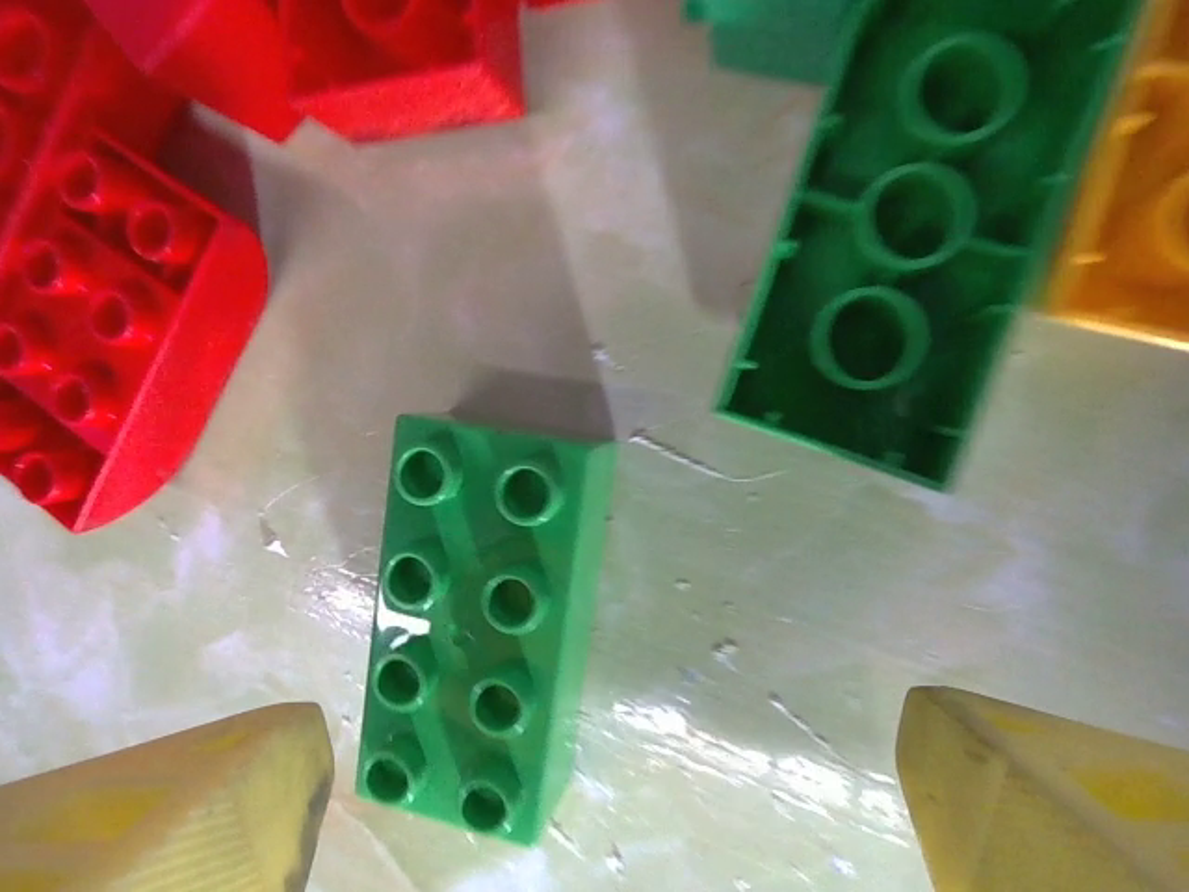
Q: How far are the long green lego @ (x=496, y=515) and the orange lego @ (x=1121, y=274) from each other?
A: 8.7 cm
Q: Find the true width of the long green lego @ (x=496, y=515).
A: 3.5 cm
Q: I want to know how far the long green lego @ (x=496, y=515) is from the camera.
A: 10.9 cm
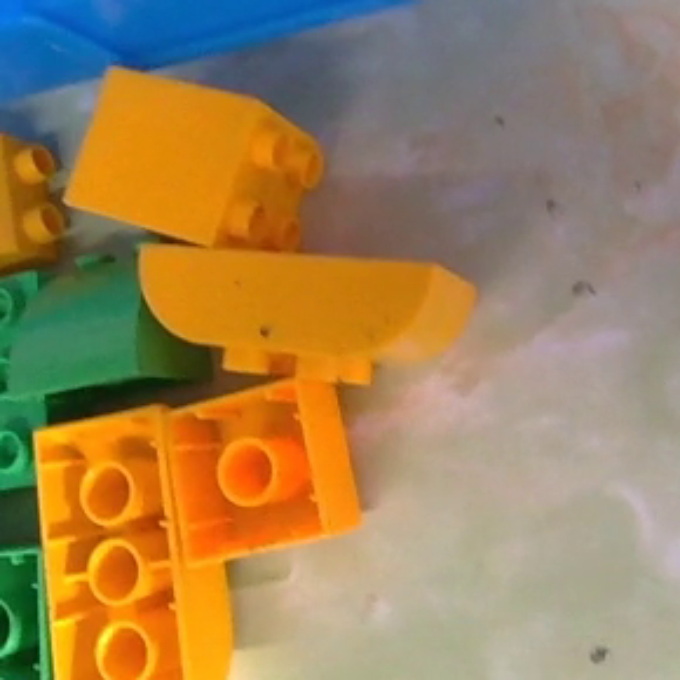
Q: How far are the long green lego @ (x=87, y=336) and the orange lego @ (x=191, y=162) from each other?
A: 4.2 cm
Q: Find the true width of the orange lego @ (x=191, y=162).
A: 3.1 cm
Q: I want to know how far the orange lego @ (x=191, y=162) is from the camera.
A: 18.7 cm
